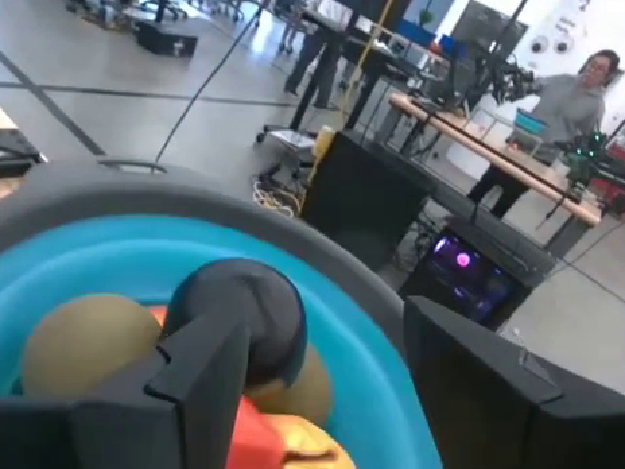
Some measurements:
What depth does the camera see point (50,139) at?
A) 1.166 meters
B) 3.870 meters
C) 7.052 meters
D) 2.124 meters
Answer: D) 2.124 meters
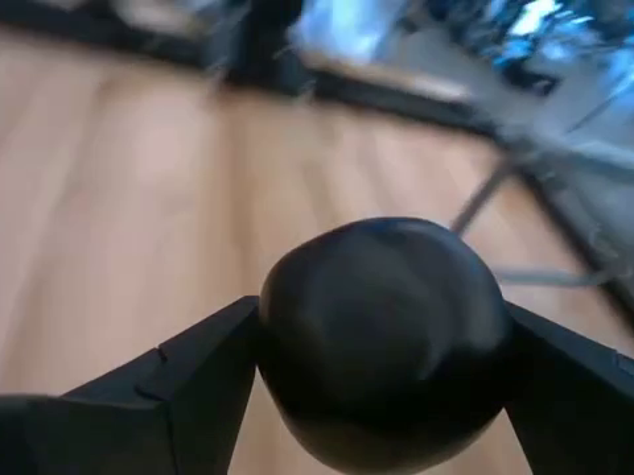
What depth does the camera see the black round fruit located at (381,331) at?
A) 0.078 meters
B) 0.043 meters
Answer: A) 0.078 meters
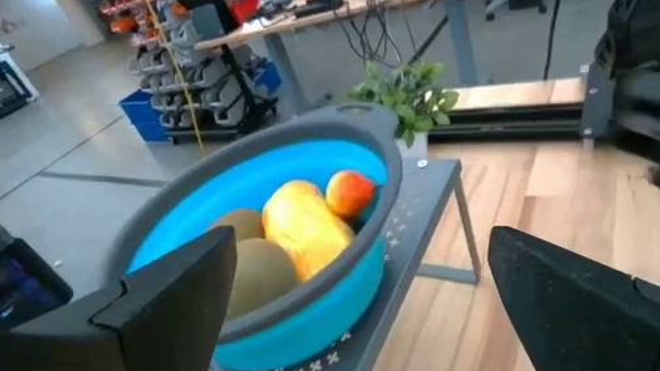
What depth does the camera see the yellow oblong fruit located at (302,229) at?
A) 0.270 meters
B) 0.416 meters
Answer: A) 0.270 meters
